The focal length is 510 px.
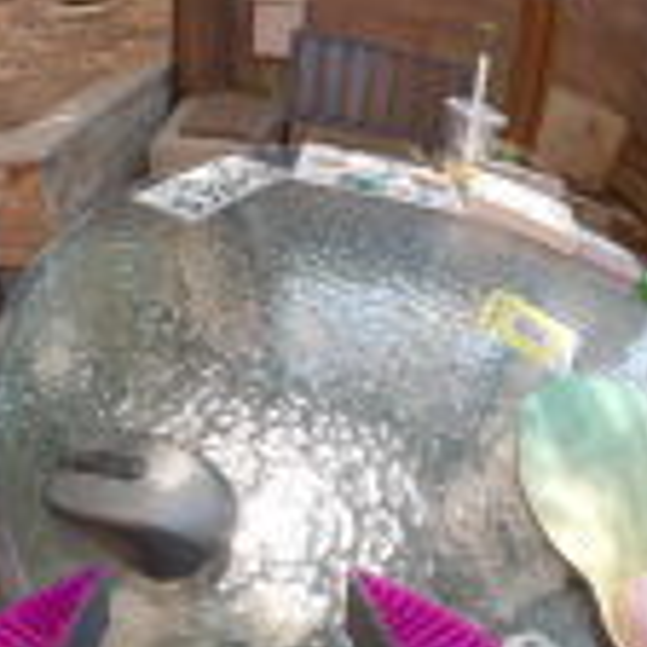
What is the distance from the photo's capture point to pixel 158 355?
0.312 m

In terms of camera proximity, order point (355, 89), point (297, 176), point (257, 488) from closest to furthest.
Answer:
point (257, 488), point (297, 176), point (355, 89)

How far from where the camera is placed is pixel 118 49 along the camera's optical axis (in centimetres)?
275.0

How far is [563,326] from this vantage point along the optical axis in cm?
43.8

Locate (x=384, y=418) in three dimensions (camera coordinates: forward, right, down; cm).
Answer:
(30.3, 3.8, 5.6)

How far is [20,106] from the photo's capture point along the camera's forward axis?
2876 millimetres

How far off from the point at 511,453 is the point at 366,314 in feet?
0.493

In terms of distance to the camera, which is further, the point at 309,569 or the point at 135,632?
the point at 309,569

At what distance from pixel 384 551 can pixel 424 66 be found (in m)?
1.267

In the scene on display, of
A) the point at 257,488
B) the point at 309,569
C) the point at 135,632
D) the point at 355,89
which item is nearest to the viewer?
the point at 135,632

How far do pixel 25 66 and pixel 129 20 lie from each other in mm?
821

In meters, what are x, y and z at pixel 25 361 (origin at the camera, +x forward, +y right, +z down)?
(0.286, -0.190, 0.020)

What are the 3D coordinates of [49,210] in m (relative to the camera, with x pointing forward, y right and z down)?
(1.508, -0.903, -0.412)

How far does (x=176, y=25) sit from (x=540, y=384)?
3.123 meters

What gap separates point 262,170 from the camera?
58.4cm

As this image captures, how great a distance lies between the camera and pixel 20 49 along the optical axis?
2633mm

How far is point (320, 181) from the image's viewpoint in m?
0.584

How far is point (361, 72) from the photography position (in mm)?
1211

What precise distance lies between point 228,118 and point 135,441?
253.6cm

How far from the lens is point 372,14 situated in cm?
294.0

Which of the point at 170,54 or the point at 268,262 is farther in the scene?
the point at 170,54

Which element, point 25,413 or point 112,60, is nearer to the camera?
point 25,413

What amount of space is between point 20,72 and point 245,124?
185.8cm
